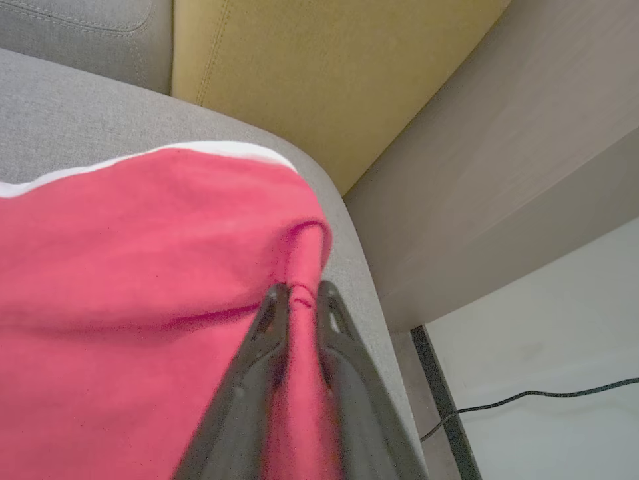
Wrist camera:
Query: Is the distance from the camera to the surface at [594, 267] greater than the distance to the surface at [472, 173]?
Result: Yes
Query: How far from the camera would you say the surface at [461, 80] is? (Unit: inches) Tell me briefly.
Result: Depth: 17.8 inches.
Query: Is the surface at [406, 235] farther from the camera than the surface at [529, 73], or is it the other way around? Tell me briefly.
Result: The surface at [406, 235], by depth.
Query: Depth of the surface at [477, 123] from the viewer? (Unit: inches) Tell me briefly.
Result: About 16.9 inches from the camera.
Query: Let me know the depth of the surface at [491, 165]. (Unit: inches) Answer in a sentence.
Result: The depth is 16.2 inches.
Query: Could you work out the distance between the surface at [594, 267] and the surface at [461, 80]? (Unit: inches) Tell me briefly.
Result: Roughly 13.7 inches in a straight line.
